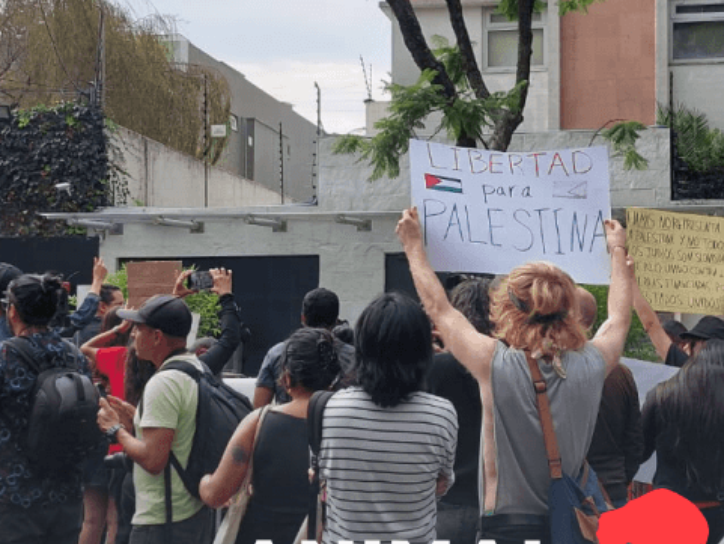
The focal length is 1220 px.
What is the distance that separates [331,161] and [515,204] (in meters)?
13.5

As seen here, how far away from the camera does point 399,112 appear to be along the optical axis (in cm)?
1323

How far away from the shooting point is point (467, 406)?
4153 mm

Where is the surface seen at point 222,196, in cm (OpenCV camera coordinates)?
(-298, -163, 2661)

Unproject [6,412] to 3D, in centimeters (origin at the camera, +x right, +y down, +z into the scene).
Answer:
(-141, 56, 502)

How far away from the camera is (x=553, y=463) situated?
3888 millimetres

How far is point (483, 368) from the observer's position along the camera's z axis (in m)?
3.88

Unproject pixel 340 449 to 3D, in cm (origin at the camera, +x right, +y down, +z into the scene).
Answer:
(-6, 54, 373)

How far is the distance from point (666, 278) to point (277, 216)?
548 inches

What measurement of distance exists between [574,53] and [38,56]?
10270mm

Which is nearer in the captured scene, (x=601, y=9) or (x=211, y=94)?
(x=601, y=9)

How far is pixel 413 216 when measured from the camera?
4.60 meters

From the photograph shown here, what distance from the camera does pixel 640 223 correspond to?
5184 millimetres

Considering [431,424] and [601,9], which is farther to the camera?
[601,9]

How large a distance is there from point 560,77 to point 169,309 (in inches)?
694

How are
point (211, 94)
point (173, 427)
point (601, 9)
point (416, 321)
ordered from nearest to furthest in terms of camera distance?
point (416, 321) < point (173, 427) < point (601, 9) < point (211, 94)

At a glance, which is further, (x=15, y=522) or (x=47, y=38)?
(x=47, y=38)

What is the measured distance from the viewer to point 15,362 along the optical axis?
16.5ft

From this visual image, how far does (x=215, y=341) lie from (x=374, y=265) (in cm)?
1222

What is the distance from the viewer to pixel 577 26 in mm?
21619

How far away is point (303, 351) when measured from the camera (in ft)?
14.0

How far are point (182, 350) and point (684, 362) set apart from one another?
234 cm

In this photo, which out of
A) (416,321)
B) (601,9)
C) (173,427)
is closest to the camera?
(416,321)
